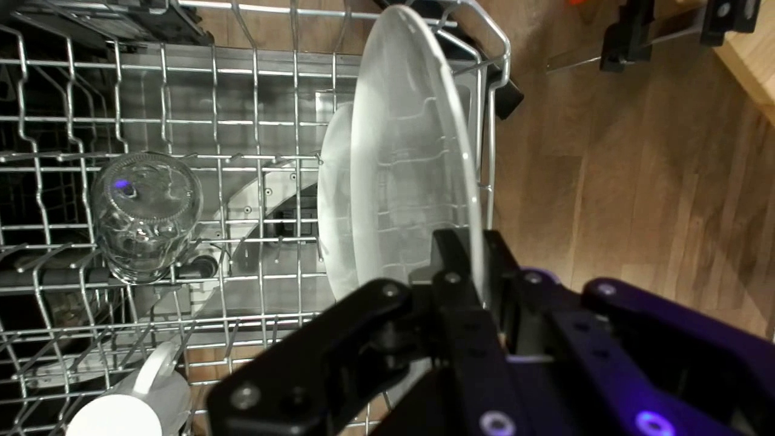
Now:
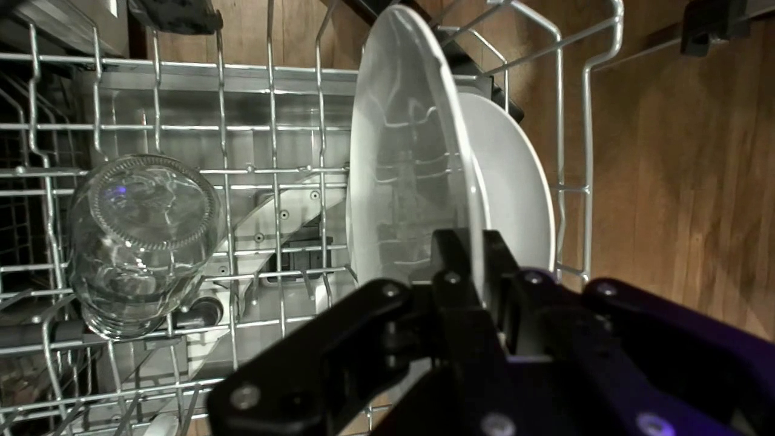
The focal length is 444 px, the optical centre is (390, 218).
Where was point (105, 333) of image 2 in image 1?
[125, 278]
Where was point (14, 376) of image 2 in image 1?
[63, 308]
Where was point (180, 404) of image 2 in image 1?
[182, 335]
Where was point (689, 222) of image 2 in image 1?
[691, 205]
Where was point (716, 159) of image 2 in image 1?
[725, 144]
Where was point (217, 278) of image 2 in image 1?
[213, 240]
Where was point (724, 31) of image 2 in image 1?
[626, 56]
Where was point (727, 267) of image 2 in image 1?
[727, 251]
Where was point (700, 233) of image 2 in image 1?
[701, 216]
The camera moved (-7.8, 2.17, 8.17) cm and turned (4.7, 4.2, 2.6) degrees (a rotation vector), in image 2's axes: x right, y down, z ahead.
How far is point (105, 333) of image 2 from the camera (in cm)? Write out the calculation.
In image 1: (125, 278)
Lens distortion: small
Without the rotation = (125, 278) rotated by (-4.7, -4.2, -2.6) degrees = (78, 333)
Shift in x = 78 - 105 = -27 px
Pixels from centre = 78 - 390 = -312 px
Depth = (focal length * move right - pixels from centre * move ahead) / shift = (444 * (-7.8) - (-312) * 8.17) / (-27) = (-3463.2 - (-2549.04)) / (-27) = -914.16 / (-27) = 33.9 cm
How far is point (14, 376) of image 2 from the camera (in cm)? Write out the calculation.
In image 1: (63, 308)
Lens distortion: small
Without the rotation = (63, 308) rotated by (-4.7, -4.2, -2.6) degrees = (7, 370)
Shift in x = 7 - 14 = -7 px, too small to triangulate
Depth by eye ≈ 38.5 cm
